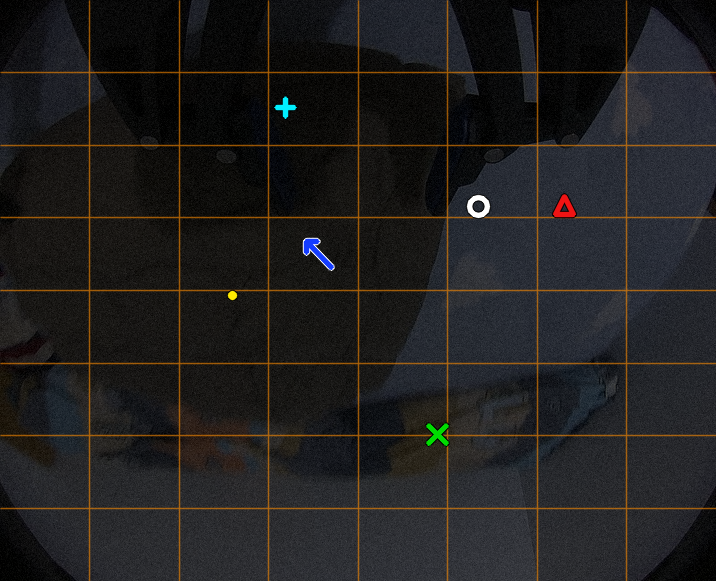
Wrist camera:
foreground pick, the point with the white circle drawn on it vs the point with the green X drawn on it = the point with the white circle drawn on it
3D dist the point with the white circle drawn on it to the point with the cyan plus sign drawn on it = 18 centimetres
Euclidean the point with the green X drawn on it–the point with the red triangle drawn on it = 42 centimetres
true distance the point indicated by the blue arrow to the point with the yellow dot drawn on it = 6 centimetres
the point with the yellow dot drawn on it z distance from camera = 15 centimetres
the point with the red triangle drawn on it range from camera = 22 centimetres
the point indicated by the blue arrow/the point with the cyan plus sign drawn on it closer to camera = the point with the cyan plus sign drawn on it
